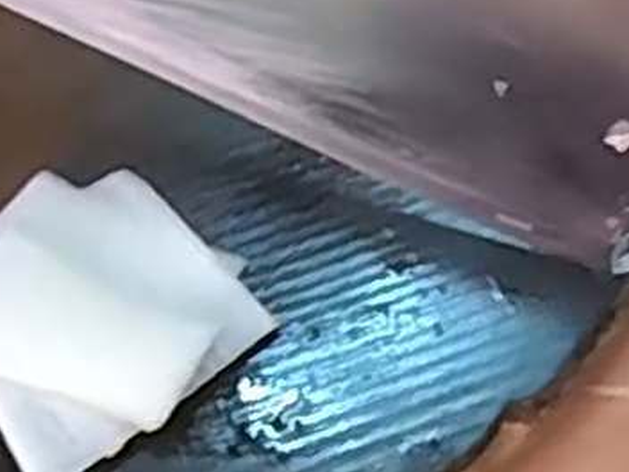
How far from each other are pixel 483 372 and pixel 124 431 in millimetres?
71

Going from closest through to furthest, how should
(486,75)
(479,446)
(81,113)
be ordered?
(486,75), (479,446), (81,113)

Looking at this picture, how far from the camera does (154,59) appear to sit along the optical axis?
0.253 m

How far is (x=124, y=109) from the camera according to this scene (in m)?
0.274

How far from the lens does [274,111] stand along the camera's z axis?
0.834ft

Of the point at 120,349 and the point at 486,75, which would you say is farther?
the point at 120,349

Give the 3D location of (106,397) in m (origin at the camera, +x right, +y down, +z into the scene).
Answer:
(-0.039, 0.031, 0.244)

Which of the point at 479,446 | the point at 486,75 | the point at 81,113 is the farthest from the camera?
the point at 81,113

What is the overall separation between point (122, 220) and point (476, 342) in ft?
0.247

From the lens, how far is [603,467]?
0.944 ft

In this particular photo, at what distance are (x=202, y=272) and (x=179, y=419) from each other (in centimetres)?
3.0

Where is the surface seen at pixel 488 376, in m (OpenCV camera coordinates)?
(0.034, 0.028, 0.251)

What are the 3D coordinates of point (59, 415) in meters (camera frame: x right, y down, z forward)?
(-0.048, 0.034, 0.244)

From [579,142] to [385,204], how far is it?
0.052 metres

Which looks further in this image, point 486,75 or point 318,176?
point 318,176

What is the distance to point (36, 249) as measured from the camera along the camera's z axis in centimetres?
25.8

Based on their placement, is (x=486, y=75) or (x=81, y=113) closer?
(x=486, y=75)

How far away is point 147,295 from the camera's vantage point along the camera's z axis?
9.96 inches

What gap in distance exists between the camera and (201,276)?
25.6cm

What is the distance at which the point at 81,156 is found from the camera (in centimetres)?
27.2

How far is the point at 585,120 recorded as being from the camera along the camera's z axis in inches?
8.82

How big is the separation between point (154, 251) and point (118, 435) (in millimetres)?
38

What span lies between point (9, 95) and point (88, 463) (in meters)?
0.085
